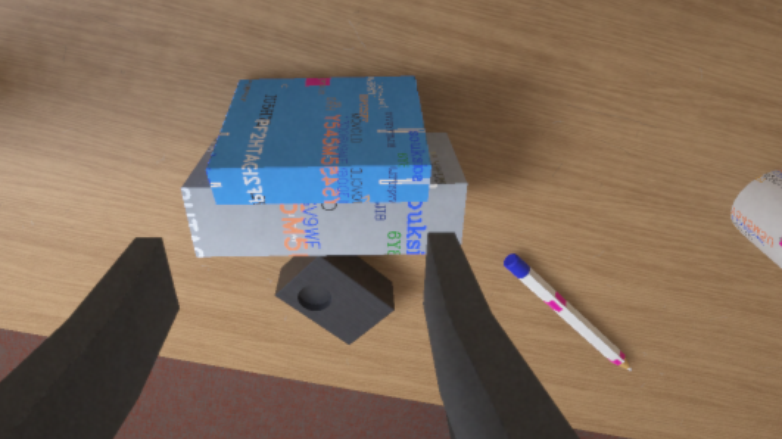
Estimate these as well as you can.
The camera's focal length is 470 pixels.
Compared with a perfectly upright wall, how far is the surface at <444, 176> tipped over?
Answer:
1°.
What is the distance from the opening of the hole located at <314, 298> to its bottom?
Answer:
6 millimetres.
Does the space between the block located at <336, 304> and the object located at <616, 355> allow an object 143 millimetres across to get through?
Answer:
No.
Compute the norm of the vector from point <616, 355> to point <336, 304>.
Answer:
205 millimetres.
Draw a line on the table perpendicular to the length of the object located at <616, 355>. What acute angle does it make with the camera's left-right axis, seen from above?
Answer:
39°.
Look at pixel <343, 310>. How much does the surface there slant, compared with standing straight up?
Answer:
90°.
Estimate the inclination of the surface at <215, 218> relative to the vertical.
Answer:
90°.
